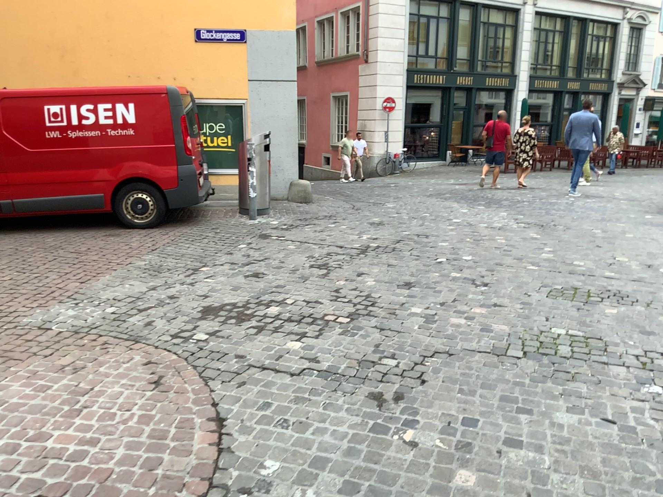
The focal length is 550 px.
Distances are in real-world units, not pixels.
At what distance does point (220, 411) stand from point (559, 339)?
2.26m

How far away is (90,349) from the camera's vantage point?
3.54m

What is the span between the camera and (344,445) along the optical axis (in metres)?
2.49

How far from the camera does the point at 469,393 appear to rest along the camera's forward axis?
116 inches

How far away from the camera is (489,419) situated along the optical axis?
2676mm

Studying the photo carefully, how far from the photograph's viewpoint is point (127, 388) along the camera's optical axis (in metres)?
3.02

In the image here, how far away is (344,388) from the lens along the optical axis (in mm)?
3020

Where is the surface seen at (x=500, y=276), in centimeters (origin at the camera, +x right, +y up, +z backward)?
(158, -26, -498)

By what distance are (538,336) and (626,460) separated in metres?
1.40

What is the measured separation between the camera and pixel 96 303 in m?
4.47

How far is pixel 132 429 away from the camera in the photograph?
8.60ft

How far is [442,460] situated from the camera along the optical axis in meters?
2.37

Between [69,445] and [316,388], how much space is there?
48.5 inches

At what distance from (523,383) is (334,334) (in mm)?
1294

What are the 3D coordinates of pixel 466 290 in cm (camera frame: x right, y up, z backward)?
(119, -35, -467)

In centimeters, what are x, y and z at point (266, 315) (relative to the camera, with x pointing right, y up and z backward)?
(-45, -51, -417)

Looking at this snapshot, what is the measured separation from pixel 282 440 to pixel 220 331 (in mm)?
1467

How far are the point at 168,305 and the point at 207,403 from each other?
171 cm
